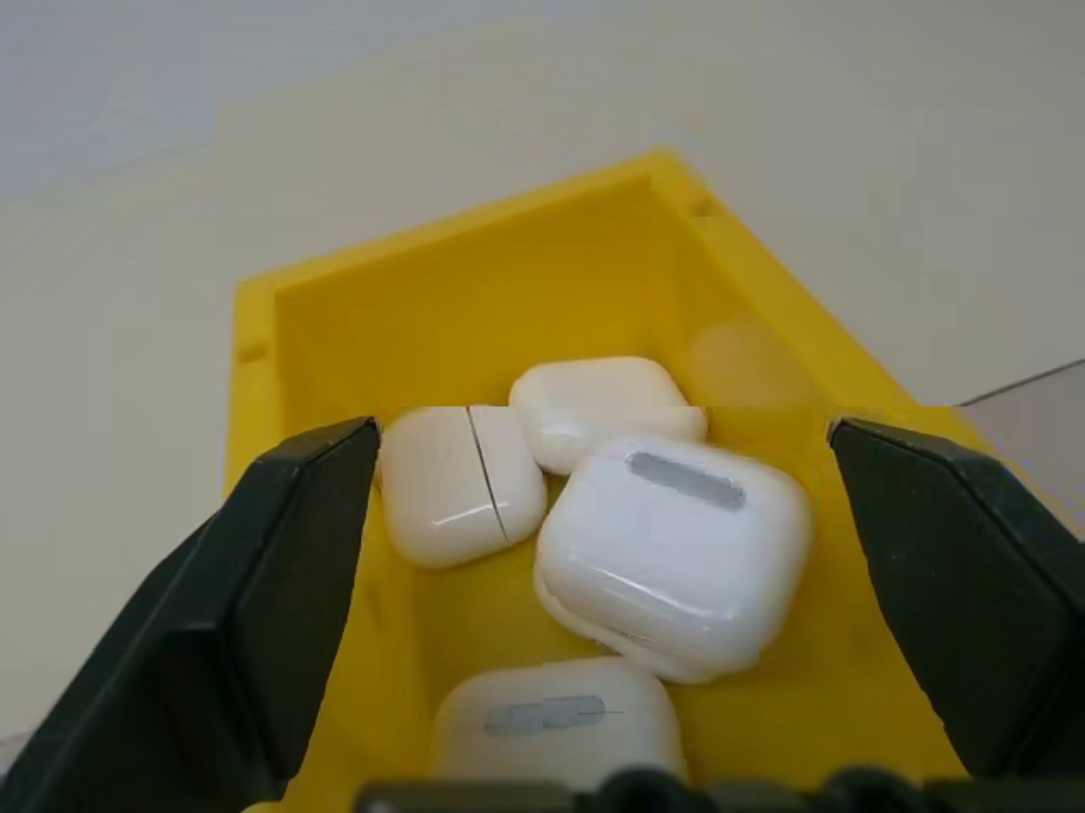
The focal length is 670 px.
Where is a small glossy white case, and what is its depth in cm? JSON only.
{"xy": [672, 554], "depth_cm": 13.1}
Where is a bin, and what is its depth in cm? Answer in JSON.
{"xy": [662, 249], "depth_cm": 17.3}
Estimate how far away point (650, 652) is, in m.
0.137
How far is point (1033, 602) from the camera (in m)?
0.061
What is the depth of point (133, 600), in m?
0.061
